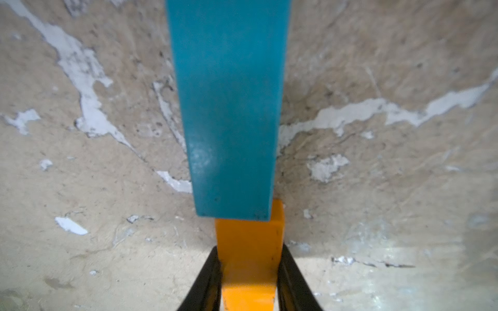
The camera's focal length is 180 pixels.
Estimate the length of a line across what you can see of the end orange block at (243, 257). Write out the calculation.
Actual span: about 2.8 cm
Opposite edges: (219, 259), (280, 254)
Span in pixels = sqrt((280 - 219)^2 + (259 - 254)^2) = 61 px
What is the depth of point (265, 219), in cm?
6.6
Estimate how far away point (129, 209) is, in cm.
9.1
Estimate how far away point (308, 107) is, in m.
0.06
